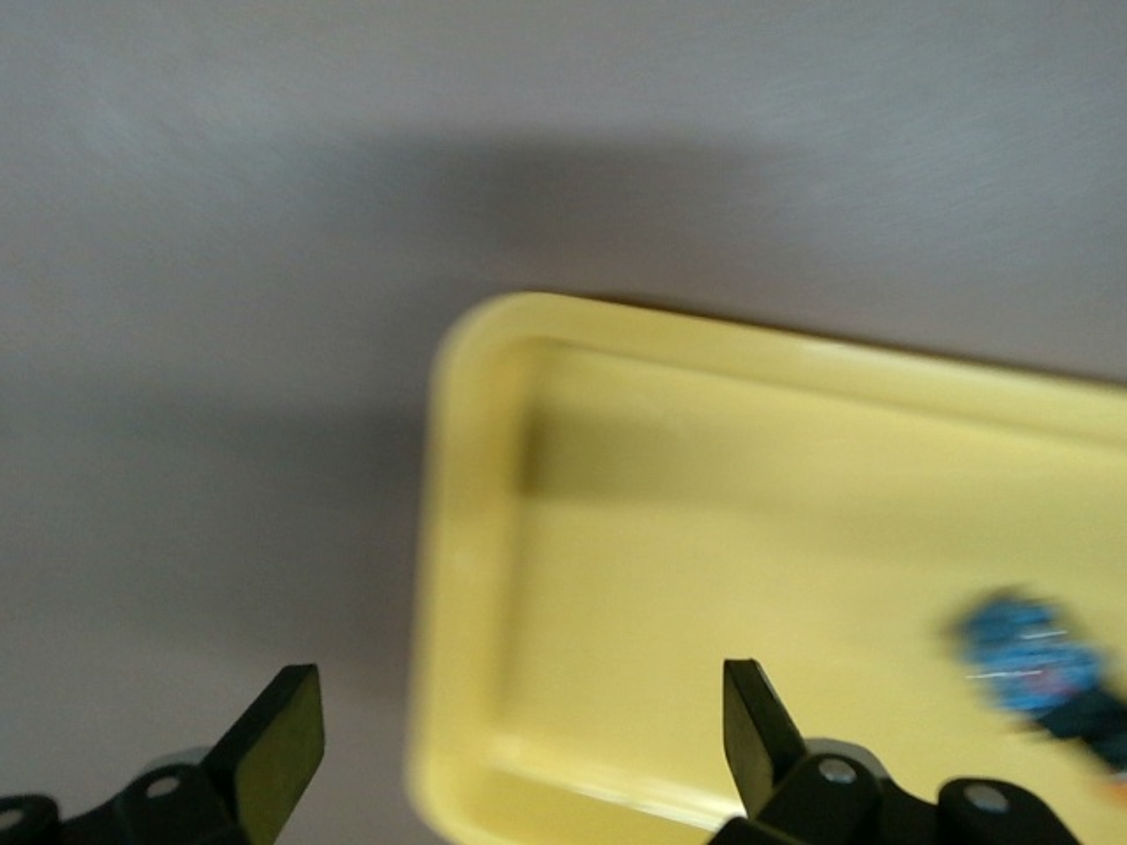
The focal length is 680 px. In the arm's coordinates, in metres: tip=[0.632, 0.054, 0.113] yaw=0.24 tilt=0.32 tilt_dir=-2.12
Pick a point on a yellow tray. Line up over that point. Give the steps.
Yellow tray: at (666, 493)
Where the gripper would land: (601, 484)
Gap right in the picture ≈ 0.025 m
Gap up in the picture ≈ -0.001 m
Picture right, in the arm's axes = (cos(yaw), sin(yaw)) = (cos(0.24), sin(0.24)) = (0.971, 0.238)
Picture up, in the arm's axes = (-sin(yaw), cos(yaw)) = (-0.238, 0.971)
Move = gap right × picture right + gap up × picture up = 0.025 × (0.971, 0.238) + (-0.001) × (-0.238, 0.971) = (0.025, 0.005) m
New position = tip + move = (0.632, 0.054) + (0.025, 0.005) = (0.657, 0.059) m
Length of the move = √(0.025² + 0.005²) = 0.025 m
Lined up before moving (within 0.02 m)? 0.025 ≥ 0.02, so no
